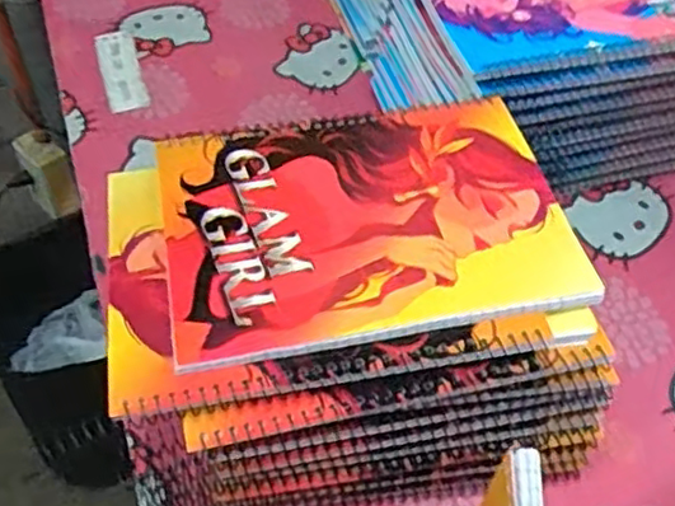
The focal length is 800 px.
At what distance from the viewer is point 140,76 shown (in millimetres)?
660

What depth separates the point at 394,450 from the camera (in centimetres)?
39.2

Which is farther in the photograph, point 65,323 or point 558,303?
point 65,323

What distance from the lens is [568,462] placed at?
1.371 ft

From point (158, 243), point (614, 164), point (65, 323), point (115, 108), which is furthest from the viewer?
point (65, 323)

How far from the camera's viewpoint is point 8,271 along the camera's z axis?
1.285 m

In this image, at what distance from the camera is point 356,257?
38.2 centimetres

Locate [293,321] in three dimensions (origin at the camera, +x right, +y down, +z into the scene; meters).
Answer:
(-0.020, 0.031, 0.360)

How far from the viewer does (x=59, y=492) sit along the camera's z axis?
1.316 metres

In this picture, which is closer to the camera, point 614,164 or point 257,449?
point 257,449

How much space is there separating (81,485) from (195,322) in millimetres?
1088

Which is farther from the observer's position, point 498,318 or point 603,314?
point 603,314

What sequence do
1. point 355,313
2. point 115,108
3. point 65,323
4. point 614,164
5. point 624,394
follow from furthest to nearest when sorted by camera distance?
point 65,323 → point 115,108 → point 614,164 → point 624,394 → point 355,313

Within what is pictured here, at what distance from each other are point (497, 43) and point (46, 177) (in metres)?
0.877

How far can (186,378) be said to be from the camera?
347mm

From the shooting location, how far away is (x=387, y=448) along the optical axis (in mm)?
389

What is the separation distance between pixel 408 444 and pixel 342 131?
0.172m

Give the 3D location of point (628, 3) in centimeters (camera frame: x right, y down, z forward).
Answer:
(19.1, -16.4, 51.6)

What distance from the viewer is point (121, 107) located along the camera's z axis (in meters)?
0.640

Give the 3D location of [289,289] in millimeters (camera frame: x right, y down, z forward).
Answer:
(-22, 17, 372)

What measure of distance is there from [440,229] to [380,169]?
51 mm

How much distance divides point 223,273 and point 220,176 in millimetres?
68

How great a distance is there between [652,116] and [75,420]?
2.892 feet
